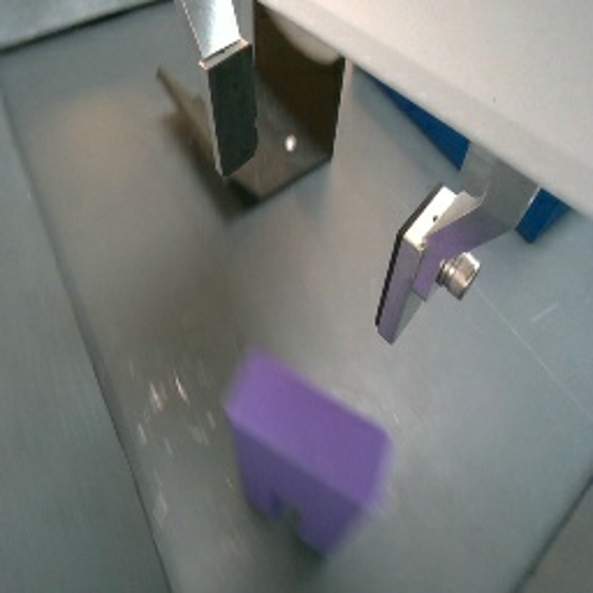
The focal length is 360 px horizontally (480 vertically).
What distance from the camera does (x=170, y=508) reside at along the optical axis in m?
0.198

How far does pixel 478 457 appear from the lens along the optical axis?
0.217 metres

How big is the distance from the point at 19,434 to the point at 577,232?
0.403 metres

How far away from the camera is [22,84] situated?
1.147 feet

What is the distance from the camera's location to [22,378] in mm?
185

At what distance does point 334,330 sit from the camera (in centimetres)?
25.1

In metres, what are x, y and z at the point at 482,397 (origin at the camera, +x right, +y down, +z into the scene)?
(0.126, 0.049, 0.234)

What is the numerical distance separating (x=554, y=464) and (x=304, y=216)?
20.9cm

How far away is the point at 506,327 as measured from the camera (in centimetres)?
25.8

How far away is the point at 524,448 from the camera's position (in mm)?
221

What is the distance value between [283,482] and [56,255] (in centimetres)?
22.7

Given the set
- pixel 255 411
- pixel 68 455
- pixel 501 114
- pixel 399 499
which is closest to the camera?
pixel 501 114

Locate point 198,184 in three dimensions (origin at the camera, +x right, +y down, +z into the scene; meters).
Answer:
(-0.077, -0.071, 0.304)

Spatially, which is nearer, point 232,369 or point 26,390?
point 26,390

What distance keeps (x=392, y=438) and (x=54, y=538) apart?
0.582 feet

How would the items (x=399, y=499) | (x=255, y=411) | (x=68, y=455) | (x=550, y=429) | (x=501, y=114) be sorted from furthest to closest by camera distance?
(x=550, y=429) → (x=399, y=499) → (x=68, y=455) → (x=255, y=411) → (x=501, y=114)

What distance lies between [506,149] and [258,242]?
8.87 inches

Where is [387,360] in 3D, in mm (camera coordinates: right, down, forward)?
(66, 32, 243)

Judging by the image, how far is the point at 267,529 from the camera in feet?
0.642

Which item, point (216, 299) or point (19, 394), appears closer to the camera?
point (19, 394)

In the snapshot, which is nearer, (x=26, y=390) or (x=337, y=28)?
(x=337, y=28)

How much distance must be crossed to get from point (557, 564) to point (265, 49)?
0.351 meters

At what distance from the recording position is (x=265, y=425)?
0.118 meters
